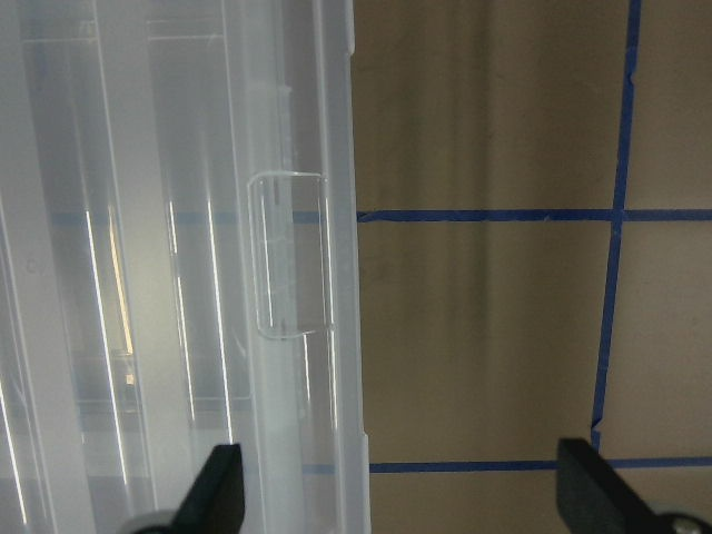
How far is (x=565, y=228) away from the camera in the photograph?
1.466ft

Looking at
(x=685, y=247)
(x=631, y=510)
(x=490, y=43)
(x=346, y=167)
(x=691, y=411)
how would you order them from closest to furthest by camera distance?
(x=631, y=510) < (x=346, y=167) < (x=490, y=43) < (x=685, y=247) < (x=691, y=411)

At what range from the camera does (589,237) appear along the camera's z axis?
449 millimetres

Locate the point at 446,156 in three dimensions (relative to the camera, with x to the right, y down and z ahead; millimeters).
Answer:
(70, -90, 432)

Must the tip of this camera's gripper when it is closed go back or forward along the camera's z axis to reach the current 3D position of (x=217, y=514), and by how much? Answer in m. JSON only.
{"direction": "back", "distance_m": 0.040}

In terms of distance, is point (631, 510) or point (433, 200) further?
point (433, 200)

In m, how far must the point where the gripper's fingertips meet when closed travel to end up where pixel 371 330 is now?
0.301

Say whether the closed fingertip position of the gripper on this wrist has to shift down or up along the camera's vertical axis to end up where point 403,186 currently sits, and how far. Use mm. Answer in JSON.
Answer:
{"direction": "up", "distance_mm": 125}

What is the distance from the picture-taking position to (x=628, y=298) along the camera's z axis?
0.461m

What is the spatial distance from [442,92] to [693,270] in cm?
27.5

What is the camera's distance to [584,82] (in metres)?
0.423

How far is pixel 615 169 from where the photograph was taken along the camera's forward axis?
0.438 meters

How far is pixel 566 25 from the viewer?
414 mm

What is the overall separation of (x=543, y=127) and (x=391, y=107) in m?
0.129

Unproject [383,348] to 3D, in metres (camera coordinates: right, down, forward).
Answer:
(0.019, 0.077, 0.464)

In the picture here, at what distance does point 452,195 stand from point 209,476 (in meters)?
0.351

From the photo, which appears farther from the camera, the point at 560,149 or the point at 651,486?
the point at 651,486

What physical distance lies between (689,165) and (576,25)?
0.506ft

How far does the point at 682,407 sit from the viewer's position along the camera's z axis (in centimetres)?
48.3

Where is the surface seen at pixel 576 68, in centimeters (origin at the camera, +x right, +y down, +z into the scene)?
(17.5, -16.0, 42.0)

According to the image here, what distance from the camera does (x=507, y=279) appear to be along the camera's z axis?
454 mm

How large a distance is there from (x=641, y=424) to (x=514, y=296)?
0.593 feet

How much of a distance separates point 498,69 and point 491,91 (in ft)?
0.060

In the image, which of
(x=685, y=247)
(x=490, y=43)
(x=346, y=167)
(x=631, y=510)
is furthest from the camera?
(x=685, y=247)

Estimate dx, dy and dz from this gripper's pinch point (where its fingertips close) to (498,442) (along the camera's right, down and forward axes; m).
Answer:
(0.118, 0.109, 0.326)

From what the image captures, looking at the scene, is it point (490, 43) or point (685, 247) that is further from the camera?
point (685, 247)

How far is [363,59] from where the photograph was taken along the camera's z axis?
414 millimetres
